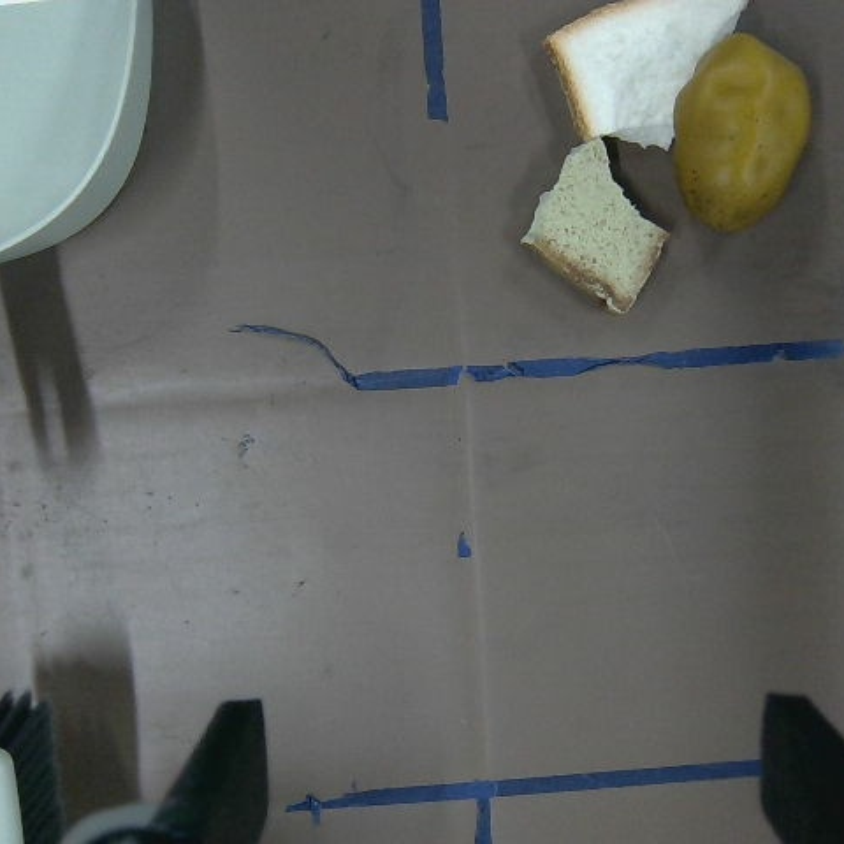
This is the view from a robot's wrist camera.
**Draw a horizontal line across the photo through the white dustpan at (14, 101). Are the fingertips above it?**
No.

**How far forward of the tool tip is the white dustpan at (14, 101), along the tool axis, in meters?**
0.287 meters.

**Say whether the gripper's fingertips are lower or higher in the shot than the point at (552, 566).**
Lower.

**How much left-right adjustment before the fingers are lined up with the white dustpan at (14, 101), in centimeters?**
24.0 centimeters left.

